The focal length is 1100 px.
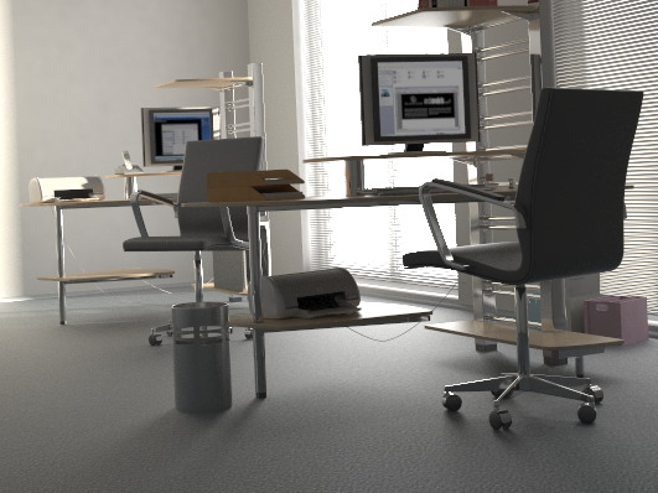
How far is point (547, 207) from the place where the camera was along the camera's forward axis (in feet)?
11.2

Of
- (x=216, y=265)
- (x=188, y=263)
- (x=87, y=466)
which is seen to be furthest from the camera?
(x=188, y=263)

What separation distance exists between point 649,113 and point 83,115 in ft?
15.0

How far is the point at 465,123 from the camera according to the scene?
4624mm

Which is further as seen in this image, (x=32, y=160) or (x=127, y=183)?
(x=32, y=160)

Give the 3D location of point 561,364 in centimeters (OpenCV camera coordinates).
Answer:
(95, 48, 460)

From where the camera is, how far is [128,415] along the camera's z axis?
3.88 metres

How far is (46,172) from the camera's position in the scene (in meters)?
8.20

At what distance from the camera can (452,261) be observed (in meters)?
3.57

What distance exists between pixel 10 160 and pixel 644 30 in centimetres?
480

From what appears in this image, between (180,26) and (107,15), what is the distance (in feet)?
2.00

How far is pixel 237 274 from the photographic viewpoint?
22.2ft

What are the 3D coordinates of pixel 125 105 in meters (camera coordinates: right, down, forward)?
(-1.59, -1.10, 8.48)

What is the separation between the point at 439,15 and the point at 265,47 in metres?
4.34

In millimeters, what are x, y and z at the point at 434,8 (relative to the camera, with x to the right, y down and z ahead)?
(423, -958, 4393)

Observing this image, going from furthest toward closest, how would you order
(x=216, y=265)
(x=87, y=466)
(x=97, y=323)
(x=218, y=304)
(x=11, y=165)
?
1. (x=11, y=165)
2. (x=216, y=265)
3. (x=97, y=323)
4. (x=218, y=304)
5. (x=87, y=466)

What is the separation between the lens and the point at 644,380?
13.8 feet

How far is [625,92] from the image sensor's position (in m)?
3.52

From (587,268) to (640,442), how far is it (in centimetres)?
59

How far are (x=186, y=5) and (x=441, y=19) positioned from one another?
14.7ft

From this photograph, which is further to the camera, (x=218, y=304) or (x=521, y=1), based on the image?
(x=521, y=1)

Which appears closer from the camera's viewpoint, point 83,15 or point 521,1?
point 521,1

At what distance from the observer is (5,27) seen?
8.00 m
